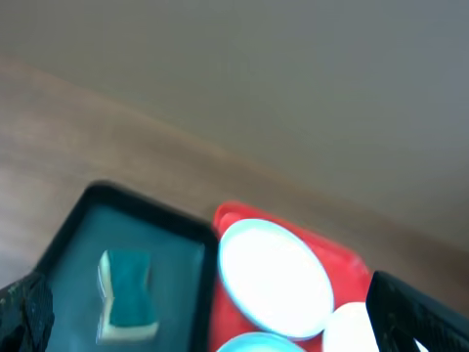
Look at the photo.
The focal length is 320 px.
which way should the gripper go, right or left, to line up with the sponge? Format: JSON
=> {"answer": "left"}
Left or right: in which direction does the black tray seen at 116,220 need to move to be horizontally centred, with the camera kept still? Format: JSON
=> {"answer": "right"}
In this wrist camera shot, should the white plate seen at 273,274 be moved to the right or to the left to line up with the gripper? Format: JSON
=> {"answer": "left"}
